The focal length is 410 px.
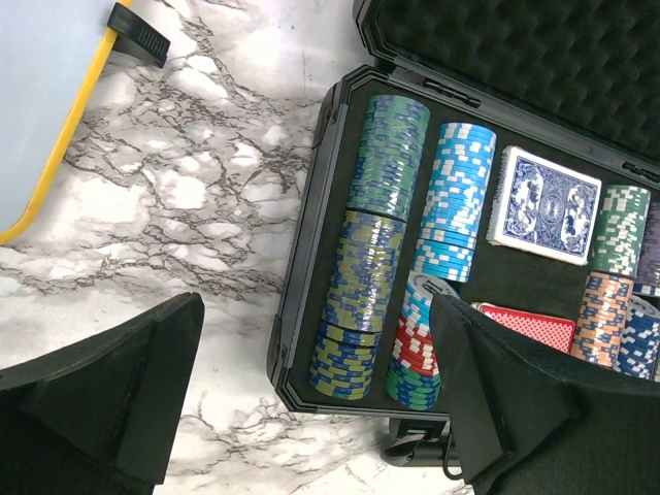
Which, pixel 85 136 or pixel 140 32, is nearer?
pixel 140 32

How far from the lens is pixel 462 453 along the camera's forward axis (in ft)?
0.37

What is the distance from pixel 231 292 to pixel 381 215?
11.4 centimetres

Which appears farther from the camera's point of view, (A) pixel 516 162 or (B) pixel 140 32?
(A) pixel 516 162

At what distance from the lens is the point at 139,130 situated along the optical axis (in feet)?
0.80

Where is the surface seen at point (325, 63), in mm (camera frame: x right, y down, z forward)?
(-6, -131, 279)

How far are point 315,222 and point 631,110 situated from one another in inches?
10.37

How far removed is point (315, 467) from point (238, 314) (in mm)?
133

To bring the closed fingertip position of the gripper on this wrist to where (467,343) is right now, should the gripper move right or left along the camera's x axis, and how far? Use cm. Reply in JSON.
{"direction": "right", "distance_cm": 4.3}

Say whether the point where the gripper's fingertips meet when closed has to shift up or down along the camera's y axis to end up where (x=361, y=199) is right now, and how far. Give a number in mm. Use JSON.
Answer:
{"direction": "up", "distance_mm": 49}

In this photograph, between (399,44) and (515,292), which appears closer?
(399,44)

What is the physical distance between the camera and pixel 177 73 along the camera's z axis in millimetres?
248

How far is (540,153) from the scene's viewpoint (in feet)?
0.94

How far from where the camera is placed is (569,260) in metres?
0.29

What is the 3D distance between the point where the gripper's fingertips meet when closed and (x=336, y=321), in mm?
85

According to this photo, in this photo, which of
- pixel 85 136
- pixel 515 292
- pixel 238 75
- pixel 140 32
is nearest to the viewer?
pixel 140 32

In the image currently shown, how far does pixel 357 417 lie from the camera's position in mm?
311

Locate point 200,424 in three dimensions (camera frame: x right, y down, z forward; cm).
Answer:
(-8.9, 11.6, 27.0)

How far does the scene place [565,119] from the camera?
0.30 metres

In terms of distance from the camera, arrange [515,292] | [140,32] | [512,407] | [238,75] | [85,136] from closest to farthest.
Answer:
[512,407] → [140,32] → [85,136] → [238,75] → [515,292]

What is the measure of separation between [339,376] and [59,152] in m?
0.19

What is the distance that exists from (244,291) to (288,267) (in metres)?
0.04

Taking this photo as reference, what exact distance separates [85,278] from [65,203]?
45mm

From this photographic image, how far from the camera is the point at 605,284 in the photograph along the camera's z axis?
30.1cm

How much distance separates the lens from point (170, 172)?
0.826 ft

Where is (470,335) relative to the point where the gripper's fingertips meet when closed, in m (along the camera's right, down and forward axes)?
(0.043, 0.003, -0.044)

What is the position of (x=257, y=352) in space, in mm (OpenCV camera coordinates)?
(-53, 69, 280)
